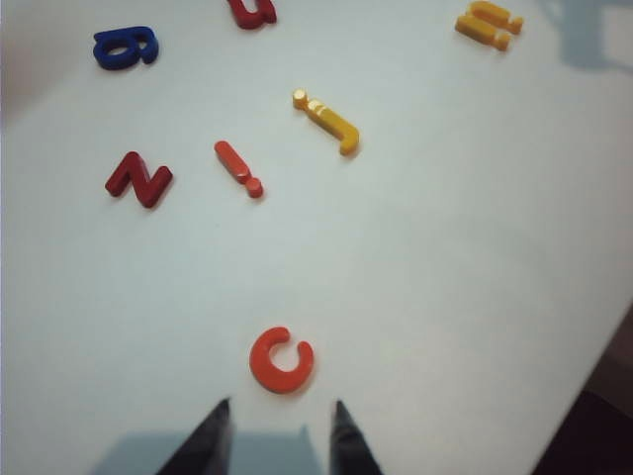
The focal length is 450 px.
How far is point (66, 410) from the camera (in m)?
0.168
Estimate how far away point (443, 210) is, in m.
0.196
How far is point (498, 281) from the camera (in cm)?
18.3
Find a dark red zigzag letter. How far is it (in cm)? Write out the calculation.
Location: (131, 170)
Edge pixels: (116, 170), (162, 192)
Apparent size = sqrt((162 - 116)^2 + (192 - 170)^2) = 51 px
Actual size: about 2.3 cm
Distance from the camera = focal length * actual size / apparent size = 450 * 2.3 / 51 = 20.3 cm
